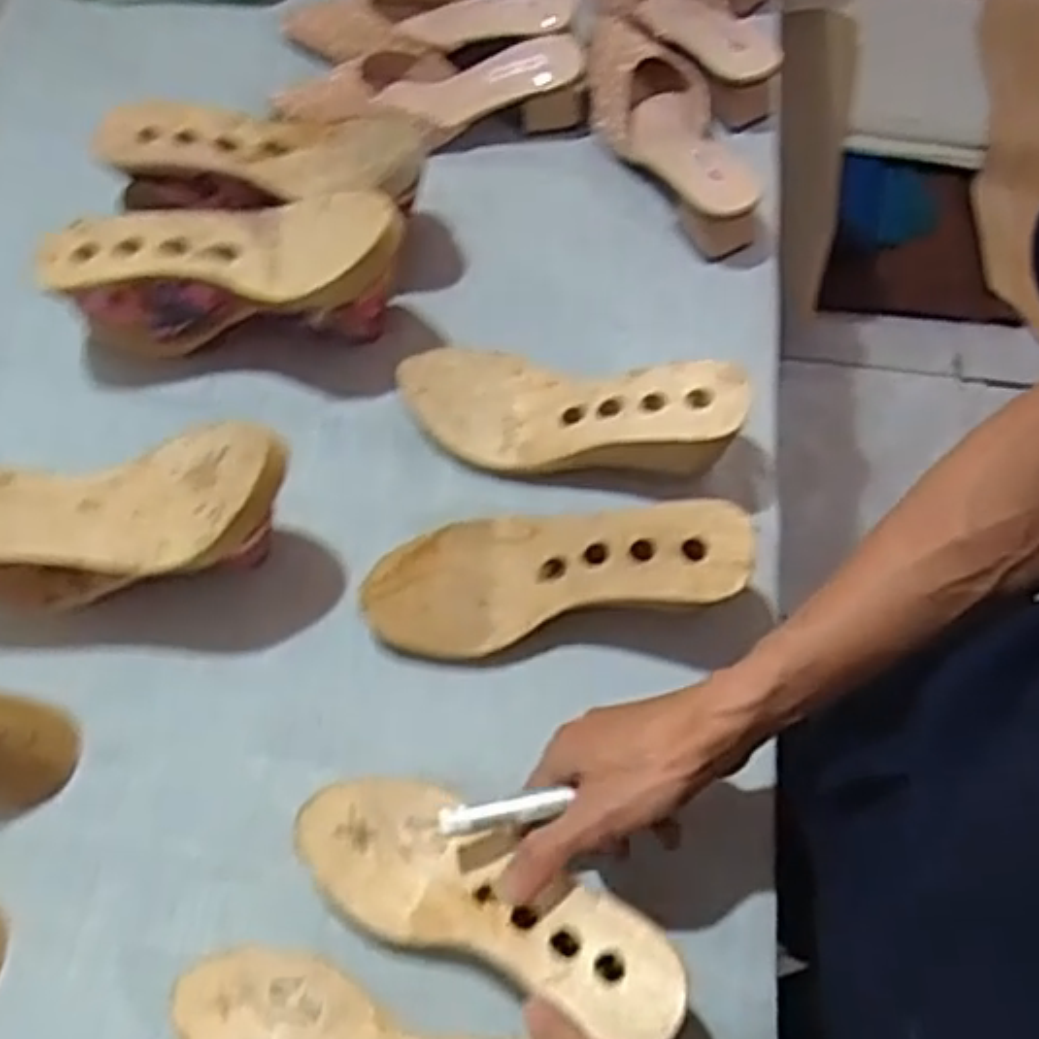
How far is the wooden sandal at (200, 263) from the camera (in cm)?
75.5
